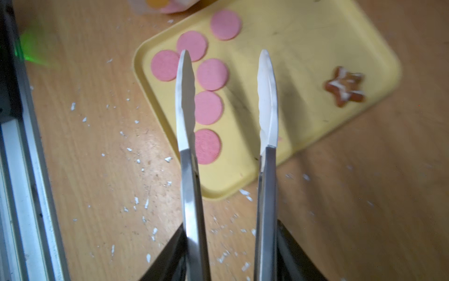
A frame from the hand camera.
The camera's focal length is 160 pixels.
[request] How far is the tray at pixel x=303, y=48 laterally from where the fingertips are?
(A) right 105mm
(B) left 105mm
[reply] A
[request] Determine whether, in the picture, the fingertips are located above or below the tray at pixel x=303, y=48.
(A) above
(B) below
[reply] B
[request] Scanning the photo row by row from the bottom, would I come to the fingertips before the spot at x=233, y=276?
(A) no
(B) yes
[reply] A
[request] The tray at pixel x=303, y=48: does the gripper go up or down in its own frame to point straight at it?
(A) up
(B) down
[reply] A
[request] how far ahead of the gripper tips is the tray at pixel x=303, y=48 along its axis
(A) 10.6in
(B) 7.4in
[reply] B
